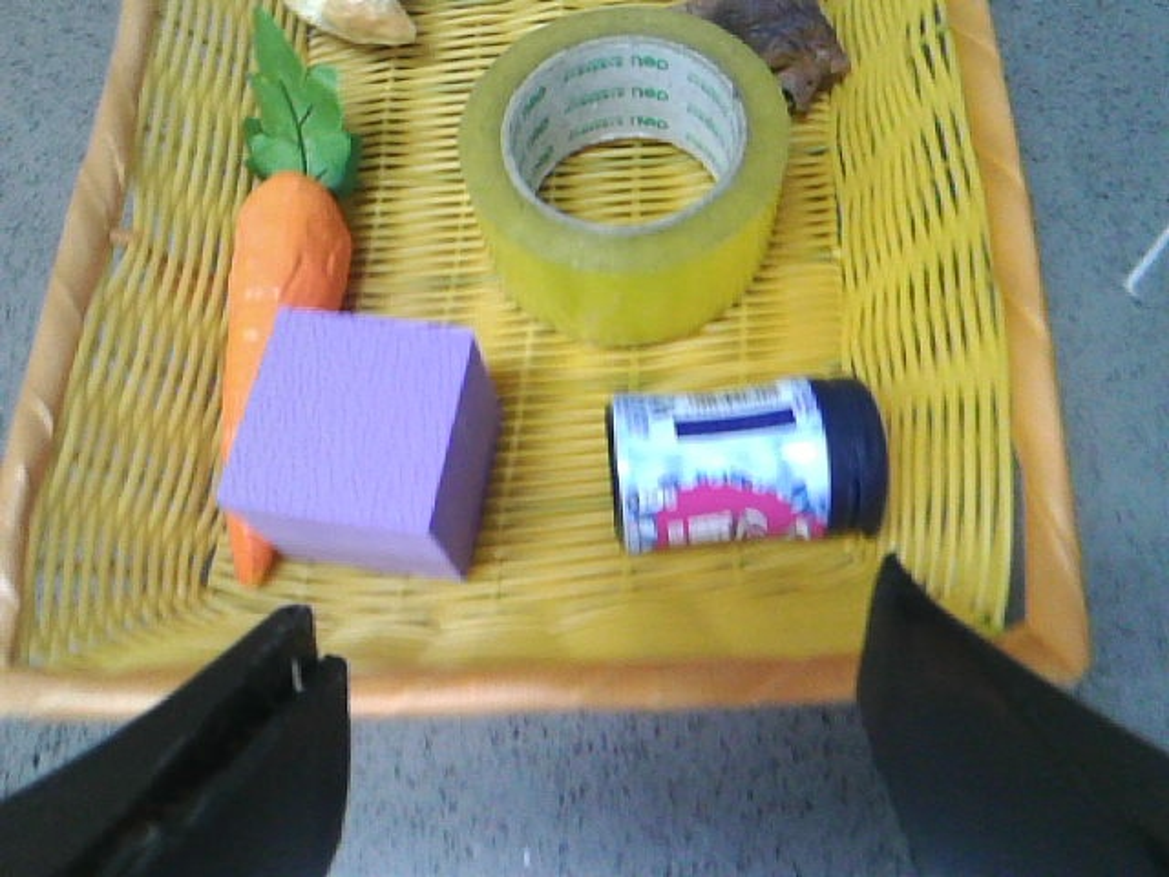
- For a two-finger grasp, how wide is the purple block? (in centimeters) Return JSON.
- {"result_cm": 7.5}
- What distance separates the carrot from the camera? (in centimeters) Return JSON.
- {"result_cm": 31.1}
